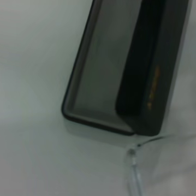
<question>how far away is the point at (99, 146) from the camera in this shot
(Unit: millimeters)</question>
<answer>286 millimeters.</answer>
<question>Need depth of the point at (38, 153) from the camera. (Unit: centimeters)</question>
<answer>28.1 centimeters.</answer>
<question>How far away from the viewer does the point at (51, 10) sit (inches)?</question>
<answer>12.3 inches.</answer>
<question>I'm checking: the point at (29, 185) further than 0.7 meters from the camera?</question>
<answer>No.</answer>
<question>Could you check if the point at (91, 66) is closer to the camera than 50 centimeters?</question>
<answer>Yes.</answer>
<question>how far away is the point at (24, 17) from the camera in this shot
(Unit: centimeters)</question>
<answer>30.8 centimeters.</answer>
